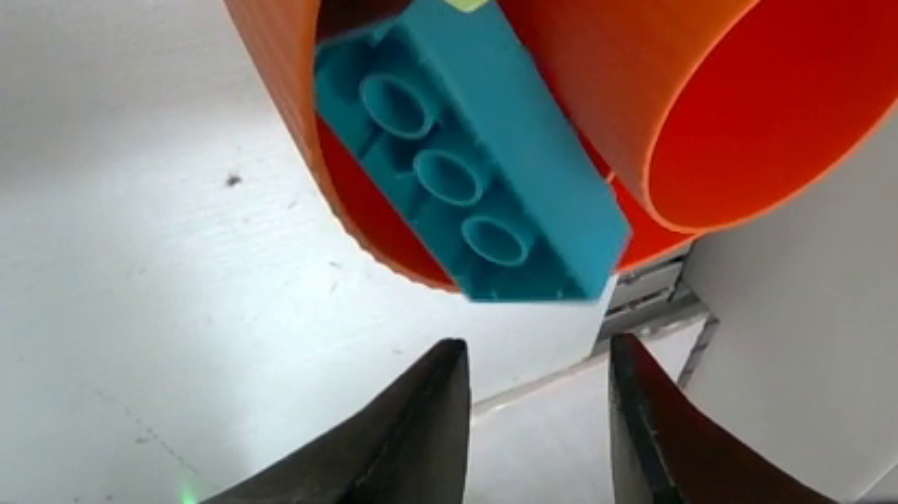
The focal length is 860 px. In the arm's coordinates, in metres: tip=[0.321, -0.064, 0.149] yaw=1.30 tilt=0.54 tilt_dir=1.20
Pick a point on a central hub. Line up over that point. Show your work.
Central hub: pixel (793, 40)
Going straight down, the gripper lands at: (483, 269)
Error right in the picture: about 0.075 m
Error up in the picture: about 0.018 m
Picture right, in the arm's axes = (cos(yaw), sin(yaw)) = (cos(1.30), sin(1.30)) = (0.267, 0.964)
Picture up, in the arm's axes = (-sin(yaw), cos(yaw)) = (-0.964, 0.267)
Move = error right * picture right + error up * picture up = 0.075 * (0.267, 0.964) + 0.018 * (-0.964, 0.267) = (0.003, 0.077) m
New position = tip + move = (0.321, -0.064) + (0.003, 0.077) = (0.324, 0.013) m
Distance to move = sqrt(0.003^2 + 0.077^2) = 0.077 m
Lined up before the move (within 0.02 m)? 0.077 >= 0.02, so no
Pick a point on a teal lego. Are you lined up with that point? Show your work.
Teal lego: pixel (468, 171)
Going straight down, the gripper lands at: (483, 269)
Error right in the picture: about 0.002 m
Error up in the picture: about 0.024 m
Picture right, in the arm's axes = (cos(yaw), sin(yaw)) = (cos(1.30), sin(1.30)) = (0.267, 0.964)
Picture up, in the arm's axes = (-sin(yaw), cos(yaw)) = (-0.964, 0.267)
Move = error right * picture right + error up * picture up = 0.002 * (0.267, 0.964) + 0.024 * (-0.964, 0.267) = (-0.023, 0.008) m
New position = tip + move = (0.321, -0.064) + (-0.023, 0.008) = (0.298, -0.056) m
Distance to move = sqrt((-0.023)^2 + 0.008^2) = 0.024 m
Lined up (within 0.02 m)? 0.024 >= 0.02, so no
